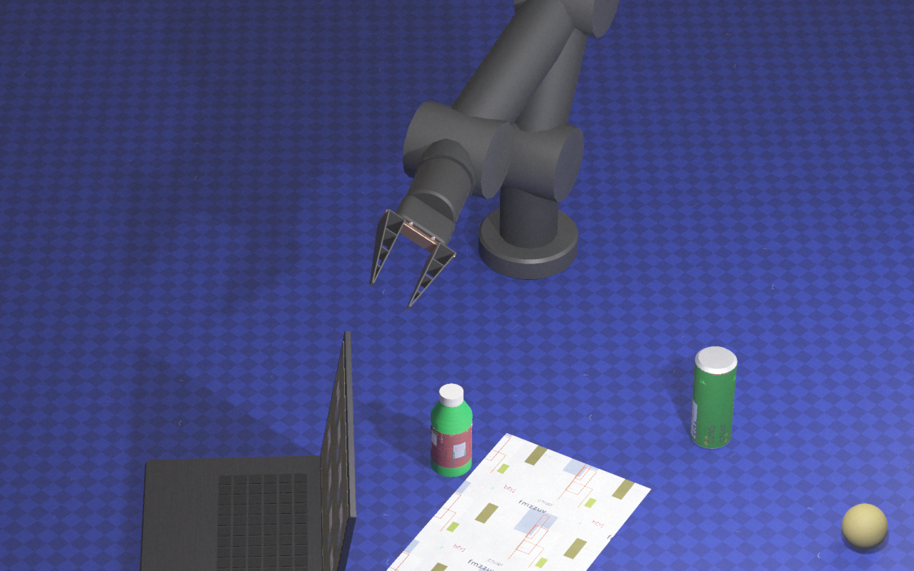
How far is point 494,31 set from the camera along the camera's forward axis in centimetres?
474.3

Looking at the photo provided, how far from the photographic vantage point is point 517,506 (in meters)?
3.909

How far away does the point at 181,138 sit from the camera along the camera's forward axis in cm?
452.3

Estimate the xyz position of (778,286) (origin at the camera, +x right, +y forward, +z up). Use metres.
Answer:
(0.440, 4.259, -0.001)

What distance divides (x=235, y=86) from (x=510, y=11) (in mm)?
459

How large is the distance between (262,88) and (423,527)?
0.983 m

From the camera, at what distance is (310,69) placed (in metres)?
4.662

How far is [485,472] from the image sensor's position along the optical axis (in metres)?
3.958

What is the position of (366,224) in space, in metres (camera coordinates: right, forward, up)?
(-0.127, 4.364, 0.086)

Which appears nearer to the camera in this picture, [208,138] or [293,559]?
[293,559]

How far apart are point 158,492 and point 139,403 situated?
7.43 inches

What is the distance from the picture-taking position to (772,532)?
3875mm

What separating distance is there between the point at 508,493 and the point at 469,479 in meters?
0.055

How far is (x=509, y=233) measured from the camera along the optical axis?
426.3 centimetres

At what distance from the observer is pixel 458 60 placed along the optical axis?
468.3 cm

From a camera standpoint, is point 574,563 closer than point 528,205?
Yes

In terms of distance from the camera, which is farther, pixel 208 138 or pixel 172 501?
pixel 208 138
